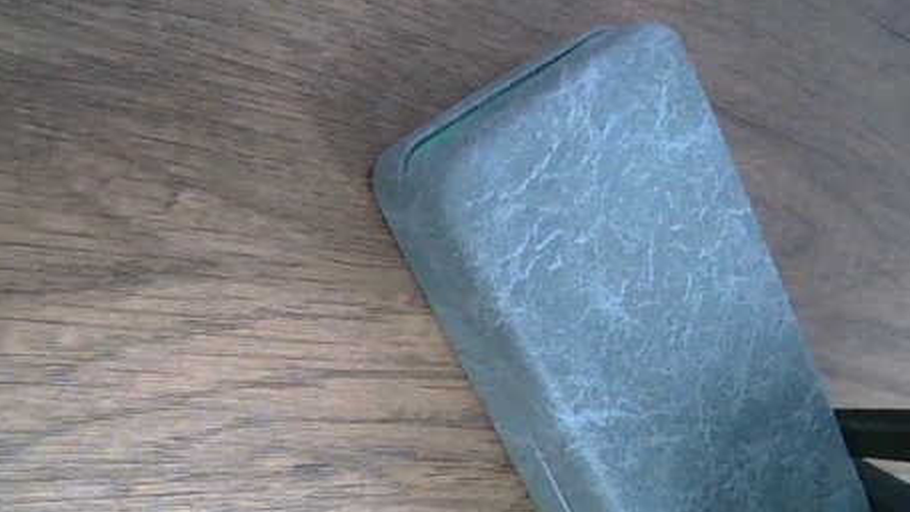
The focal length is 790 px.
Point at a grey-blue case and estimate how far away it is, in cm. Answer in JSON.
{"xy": [571, 221], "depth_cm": 14.8}
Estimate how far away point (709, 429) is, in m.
0.166
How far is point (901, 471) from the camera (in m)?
0.260
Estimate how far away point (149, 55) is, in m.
0.149
